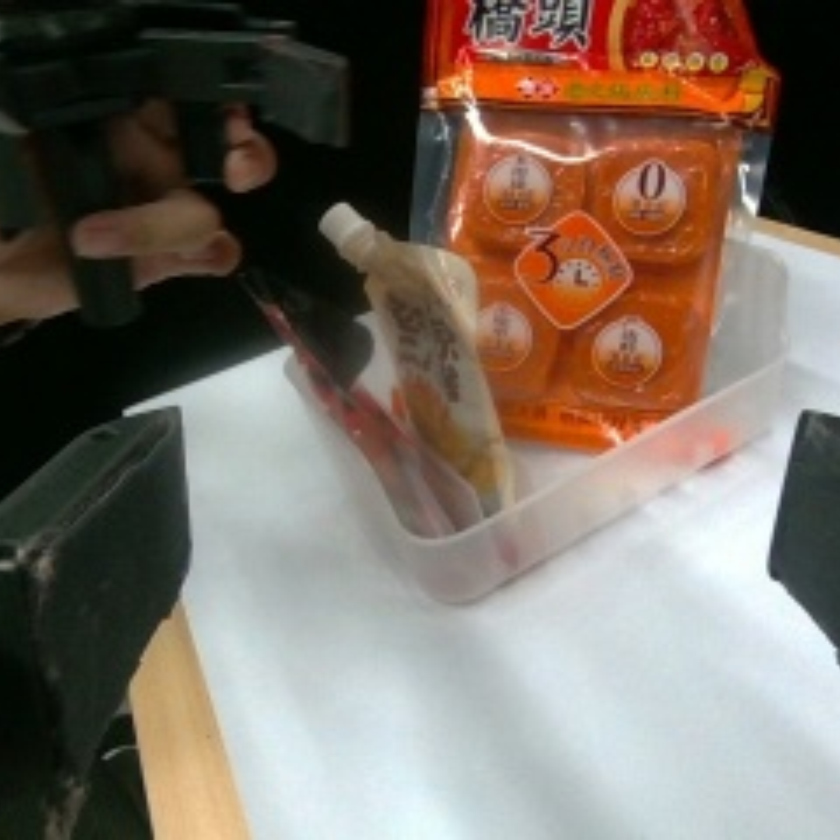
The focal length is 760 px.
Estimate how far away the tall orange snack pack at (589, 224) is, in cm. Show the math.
Actual span ≈ 17.6 cm
Endpoints: (414, 224), (747, 224)
Apparent span = 747 - 414 = 333 px
Distance from the camera = focal length * actual span / apparent span = 760 * 17.6 / 333 = 40.2 cm
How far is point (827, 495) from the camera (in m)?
0.081
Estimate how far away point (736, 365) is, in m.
0.407
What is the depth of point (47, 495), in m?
0.068
